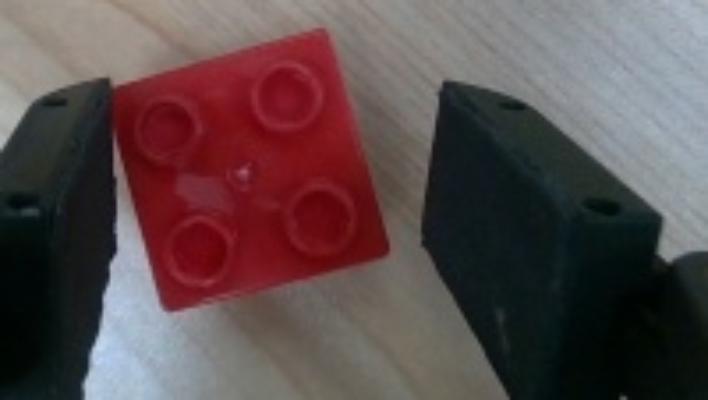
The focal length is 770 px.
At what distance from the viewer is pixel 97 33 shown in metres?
0.117

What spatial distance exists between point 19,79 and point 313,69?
0.049 m

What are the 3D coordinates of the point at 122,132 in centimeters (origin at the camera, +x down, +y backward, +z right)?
(-0.8, -9.1, -2.8)

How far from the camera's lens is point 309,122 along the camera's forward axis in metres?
0.107

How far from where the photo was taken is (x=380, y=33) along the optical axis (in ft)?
0.398

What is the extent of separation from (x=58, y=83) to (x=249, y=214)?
0.129 feet

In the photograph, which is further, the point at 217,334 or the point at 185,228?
the point at 217,334

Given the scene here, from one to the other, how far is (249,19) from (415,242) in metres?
0.043

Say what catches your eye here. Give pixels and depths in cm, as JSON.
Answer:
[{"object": "small red four-stud brick", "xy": [256, 171], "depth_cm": 10.9}]

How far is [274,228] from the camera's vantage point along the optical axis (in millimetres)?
110

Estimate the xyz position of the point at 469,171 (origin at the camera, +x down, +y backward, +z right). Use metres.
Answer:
(-0.003, -0.091, 0.012)

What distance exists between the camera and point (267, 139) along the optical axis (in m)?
0.108

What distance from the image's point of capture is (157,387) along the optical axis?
0.404 ft

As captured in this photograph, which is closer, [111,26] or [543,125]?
[543,125]

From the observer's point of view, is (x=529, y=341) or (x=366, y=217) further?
(x=366, y=217)

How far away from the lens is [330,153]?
0.359 feet

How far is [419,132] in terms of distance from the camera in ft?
0.405
